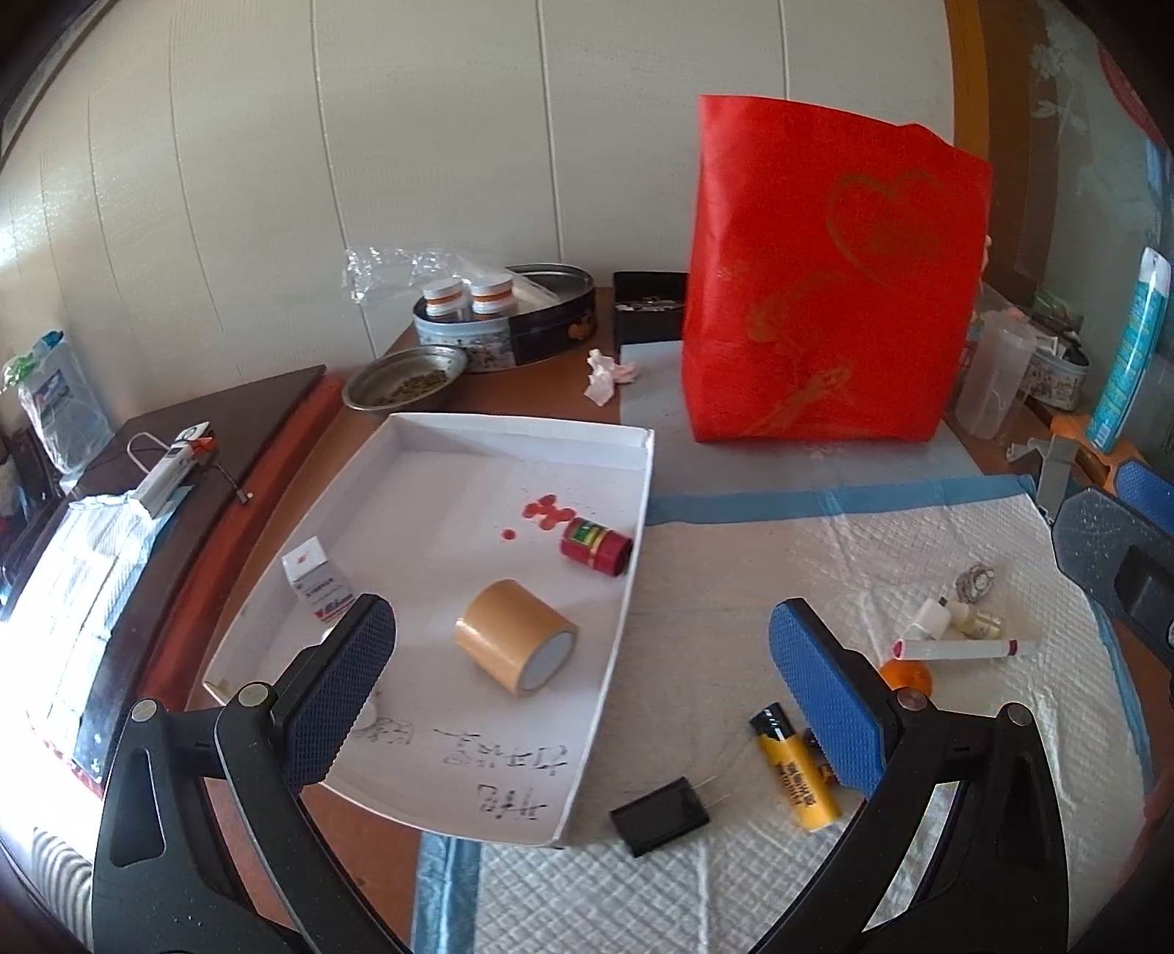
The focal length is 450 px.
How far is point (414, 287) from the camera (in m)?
0.64
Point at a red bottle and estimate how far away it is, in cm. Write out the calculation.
Pixel: (595, 547)
Edges: (564, 533), (628, 560)
Size in the image = √((628 − 564)² + (560 − 533)²) = 69 px
True size ≈ 4.6 cm
Distance = focal length × true size ÷ size in the image = 450 × 4.6 ÷ 69 = 30.0 cm
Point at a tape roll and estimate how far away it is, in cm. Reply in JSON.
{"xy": [513, 635], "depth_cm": 22.1}
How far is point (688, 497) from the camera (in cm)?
35.5
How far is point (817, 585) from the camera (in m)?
0.28
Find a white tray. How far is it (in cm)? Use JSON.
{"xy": [623, 441], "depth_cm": 36.7}
